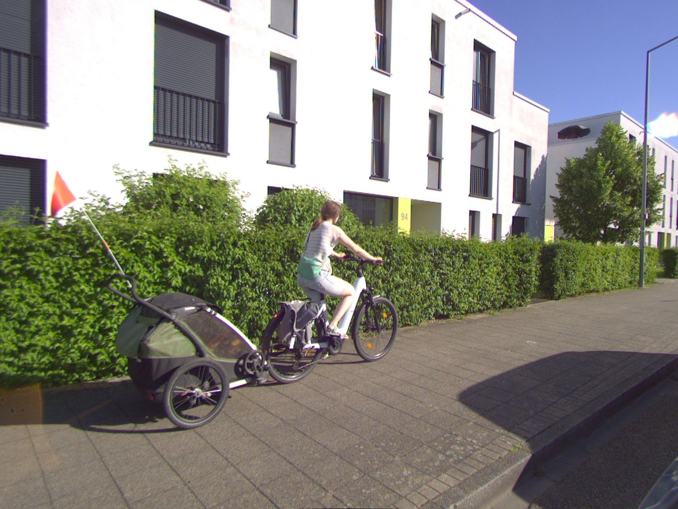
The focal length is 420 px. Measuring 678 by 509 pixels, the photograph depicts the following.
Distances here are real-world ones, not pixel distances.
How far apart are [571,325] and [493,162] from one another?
9.19m

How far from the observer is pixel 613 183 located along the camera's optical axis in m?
15.5

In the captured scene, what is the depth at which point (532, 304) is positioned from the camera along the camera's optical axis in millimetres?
9413

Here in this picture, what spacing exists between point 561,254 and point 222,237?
9.26 m

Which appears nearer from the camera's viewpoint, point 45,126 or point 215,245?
point 215,245

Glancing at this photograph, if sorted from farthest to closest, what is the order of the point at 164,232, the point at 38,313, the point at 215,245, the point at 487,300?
the point at 487,300 > the point at 215,245 > the point at 164,232 > the point at 38,313

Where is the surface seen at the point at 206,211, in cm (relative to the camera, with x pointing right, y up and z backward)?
(-178, 56, -573)

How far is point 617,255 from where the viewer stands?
13.5 m

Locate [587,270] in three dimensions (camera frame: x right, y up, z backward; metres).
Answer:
(7.17, -0.45, -11.93)

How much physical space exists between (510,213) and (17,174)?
14879 millimetres

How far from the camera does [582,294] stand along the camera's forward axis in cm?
1164

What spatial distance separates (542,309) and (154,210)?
25.4 ft

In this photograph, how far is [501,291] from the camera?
356 inches

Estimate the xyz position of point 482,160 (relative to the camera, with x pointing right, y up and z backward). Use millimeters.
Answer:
(5164, 3252, -14898)

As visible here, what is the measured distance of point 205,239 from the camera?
15.2 feet

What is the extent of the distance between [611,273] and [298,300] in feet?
42.2

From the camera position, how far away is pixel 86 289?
4.03m

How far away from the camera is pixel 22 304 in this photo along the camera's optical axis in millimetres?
3733

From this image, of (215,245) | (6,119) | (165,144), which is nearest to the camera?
(215,245)

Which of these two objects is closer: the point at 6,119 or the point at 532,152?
the point at 6,119

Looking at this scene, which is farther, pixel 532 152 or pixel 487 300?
pixel 532 152

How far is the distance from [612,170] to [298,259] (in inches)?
666

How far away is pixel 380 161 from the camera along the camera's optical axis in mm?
11777
